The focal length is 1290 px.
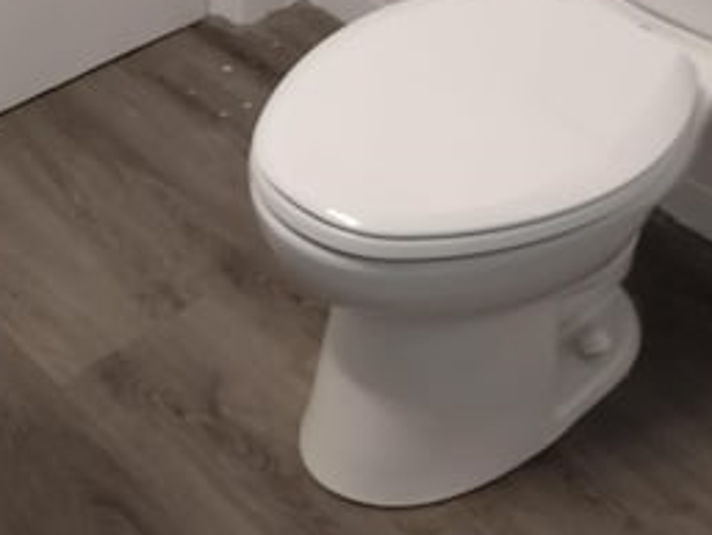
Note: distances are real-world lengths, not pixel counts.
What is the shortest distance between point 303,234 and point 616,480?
525 mm

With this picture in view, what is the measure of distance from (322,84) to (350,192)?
0.15 meters

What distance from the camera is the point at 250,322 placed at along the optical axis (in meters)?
1.60

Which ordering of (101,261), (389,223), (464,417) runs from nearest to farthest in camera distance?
1. (389,223)
2. (464,417)
3. (101,261)

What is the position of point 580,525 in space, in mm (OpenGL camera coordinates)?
(232, -268, -1417)

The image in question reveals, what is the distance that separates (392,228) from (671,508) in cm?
53

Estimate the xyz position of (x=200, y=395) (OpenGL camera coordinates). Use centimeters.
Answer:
(-18, -15, -151)

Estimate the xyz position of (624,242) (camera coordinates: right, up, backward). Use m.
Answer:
(0.25, 0.03, -1.26)

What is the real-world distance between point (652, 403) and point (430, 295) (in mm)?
481

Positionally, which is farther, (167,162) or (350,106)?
(167,162)

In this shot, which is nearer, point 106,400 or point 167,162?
point 106,400

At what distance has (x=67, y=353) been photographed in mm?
1548

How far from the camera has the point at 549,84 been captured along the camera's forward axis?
1241 millimetres

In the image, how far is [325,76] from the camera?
1.24 m

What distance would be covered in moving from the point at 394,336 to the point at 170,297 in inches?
16.5

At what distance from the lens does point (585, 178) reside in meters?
1.16

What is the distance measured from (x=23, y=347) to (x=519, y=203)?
70 cm

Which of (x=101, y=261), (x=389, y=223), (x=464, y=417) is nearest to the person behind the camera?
(x=389, y=223)

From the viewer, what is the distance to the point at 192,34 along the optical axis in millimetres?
2056

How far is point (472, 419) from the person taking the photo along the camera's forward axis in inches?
54.4

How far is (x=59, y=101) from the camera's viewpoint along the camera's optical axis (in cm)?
192

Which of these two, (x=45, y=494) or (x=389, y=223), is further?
(x=45, y=494)

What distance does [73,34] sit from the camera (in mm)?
1904
